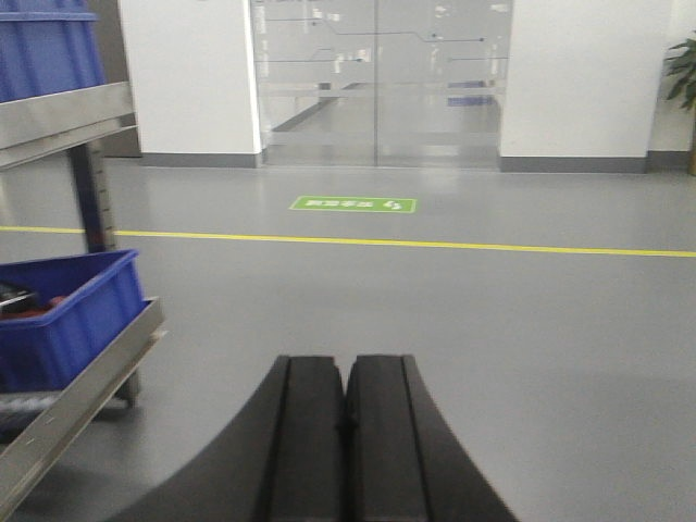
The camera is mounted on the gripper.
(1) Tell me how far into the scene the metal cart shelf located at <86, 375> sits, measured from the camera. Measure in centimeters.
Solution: around 108 cm
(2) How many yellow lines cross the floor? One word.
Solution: One
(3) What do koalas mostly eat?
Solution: Eucalyptus leaves
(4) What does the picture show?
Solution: A wide grey floor with a yellow line and a green sticker, a metal rack holding blue bins on the left, glass doors between white walls at the back, and dark gripper fingers in front.
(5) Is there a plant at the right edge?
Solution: Yes, partly in view.
